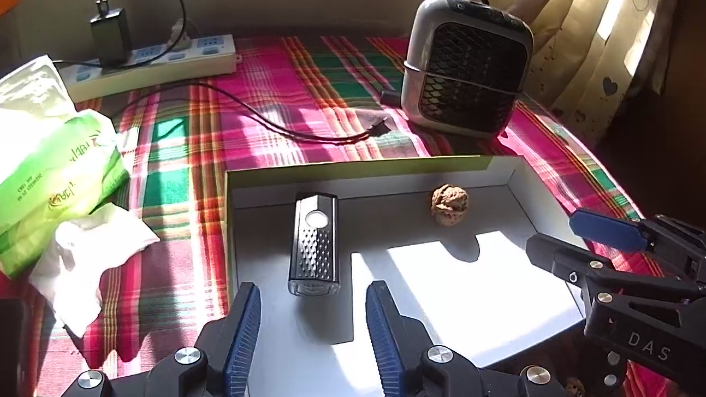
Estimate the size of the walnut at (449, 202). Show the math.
Actual size ≈ 2.9 cm
Edge pixels: (448, 226), (451, 184)
Size in pixels = √((451 - 448)² + (226 - 184)²) = 42 px
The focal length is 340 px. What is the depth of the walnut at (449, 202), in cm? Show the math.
Distance = focal length × actual size / size in pixels = 340 × 2.9 / 42 = 23.5 cm
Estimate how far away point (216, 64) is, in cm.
35.3
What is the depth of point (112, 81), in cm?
32.4
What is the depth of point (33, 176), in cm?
18.7
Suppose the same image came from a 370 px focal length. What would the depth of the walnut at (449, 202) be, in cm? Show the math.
Distance = focal length × actual size / size in pixels = 370 × 2.9 / 42 = 25.5 cm
